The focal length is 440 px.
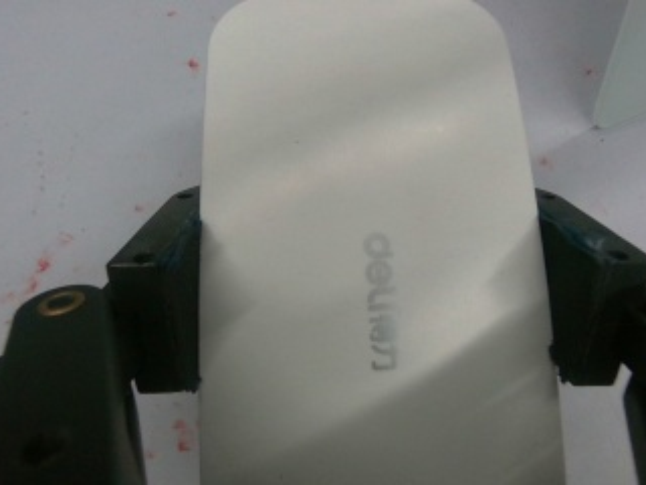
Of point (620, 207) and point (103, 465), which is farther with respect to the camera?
point (620, 207)

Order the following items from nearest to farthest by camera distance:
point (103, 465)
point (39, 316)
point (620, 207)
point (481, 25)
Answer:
point (103, 465), point (39, 316), point (481, 25), point (620, 207)

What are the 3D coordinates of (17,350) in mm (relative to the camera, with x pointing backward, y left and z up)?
(-63, 43, -15)

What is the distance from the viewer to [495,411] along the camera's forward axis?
81 millimetres

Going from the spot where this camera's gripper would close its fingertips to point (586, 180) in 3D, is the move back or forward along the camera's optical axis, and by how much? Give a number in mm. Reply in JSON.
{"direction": "forward", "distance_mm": 23}

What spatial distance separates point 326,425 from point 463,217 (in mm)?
49

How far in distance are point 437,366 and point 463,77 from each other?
61 mm

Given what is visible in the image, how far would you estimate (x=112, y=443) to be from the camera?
0.165ft

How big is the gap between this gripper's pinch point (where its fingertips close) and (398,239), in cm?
2.1

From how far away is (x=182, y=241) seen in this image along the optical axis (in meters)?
0.084

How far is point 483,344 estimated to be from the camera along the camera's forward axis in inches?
3.29

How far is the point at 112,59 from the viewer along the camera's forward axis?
0.502 ft

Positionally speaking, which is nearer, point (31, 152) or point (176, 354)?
point (176, 354)

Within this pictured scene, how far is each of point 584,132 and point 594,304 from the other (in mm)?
82

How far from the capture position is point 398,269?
0.285 feet

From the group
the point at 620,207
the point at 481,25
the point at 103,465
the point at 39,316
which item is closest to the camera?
the point at 103,465

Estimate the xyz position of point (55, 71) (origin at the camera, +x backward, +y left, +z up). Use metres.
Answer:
(-0.153, 0.092, 0.059)

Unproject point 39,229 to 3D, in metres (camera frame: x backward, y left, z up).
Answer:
(-0.138, 0.087, 0.004)

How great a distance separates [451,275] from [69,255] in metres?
0.113

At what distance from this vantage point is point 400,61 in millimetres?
94

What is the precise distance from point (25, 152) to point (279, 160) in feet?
0.341

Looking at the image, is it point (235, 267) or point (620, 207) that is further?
point (620, 207)

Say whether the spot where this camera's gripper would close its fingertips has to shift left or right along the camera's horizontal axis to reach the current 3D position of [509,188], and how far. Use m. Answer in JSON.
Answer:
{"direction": "right", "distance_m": 0.030}

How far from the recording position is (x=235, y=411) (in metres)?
0.083

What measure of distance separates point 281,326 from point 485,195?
4.9 cm

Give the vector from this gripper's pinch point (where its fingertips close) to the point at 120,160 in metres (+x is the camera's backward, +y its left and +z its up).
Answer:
(-0.035, 0.074, 0.022)

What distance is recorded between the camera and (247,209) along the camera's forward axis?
0.297 ft
